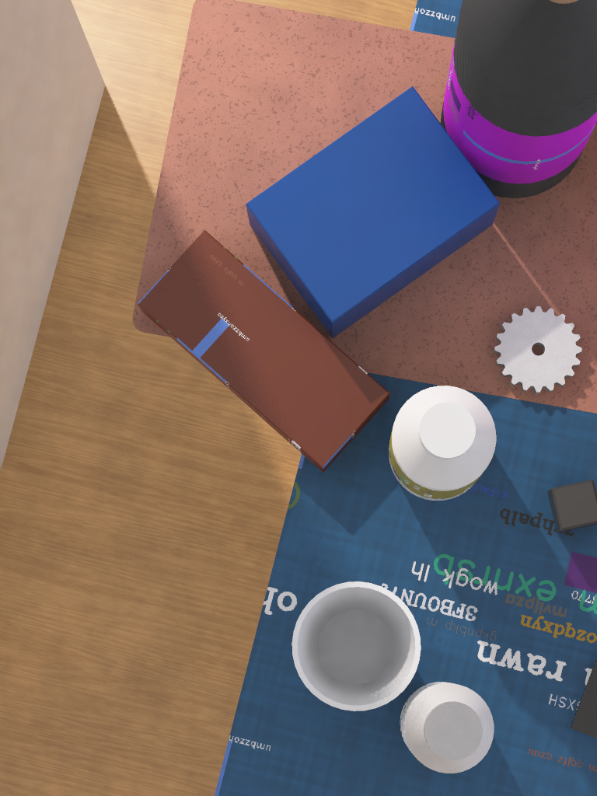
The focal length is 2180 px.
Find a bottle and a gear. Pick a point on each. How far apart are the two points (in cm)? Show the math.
Bottle: at (447, 727), depth ≈ 113.0 cm
Gear: at (533, 364), depth ≈ 128.4 cm
Gap across the image ≈ 19.9 cm
Depth gap = 128.4 − 113.0 = 15.4 cm
Total distance = √(gap across the image² + depth gap²) = √(19.9² + 15.4²) = 25.2 cm
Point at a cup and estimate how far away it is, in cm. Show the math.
Pixel: (356, 646)
Edge pixels: (356, 581), (356, 710)
Size in pixels = 710 − 581 = 129 px
True size ≈ 7.0 cm
Distance = focal length × true size ÷ size in pixels = 2180 × 7.0 ÷ 129 = 118.3 cm
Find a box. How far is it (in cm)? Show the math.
Pixel: (372, 211)
Edge pixels: (285, 273), (459, 149)
Size in pixels = √((459 − 285)² + (273 − 149)²) = 214 px
True size ≈ 12.4 cm
Distance = focal length × true size ÷ size in pixels = 2180 × 12.4 ÷ 214 = 126.3 cm
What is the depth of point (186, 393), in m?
2.036
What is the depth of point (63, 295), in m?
2.049
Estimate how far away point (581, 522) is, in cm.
125.8
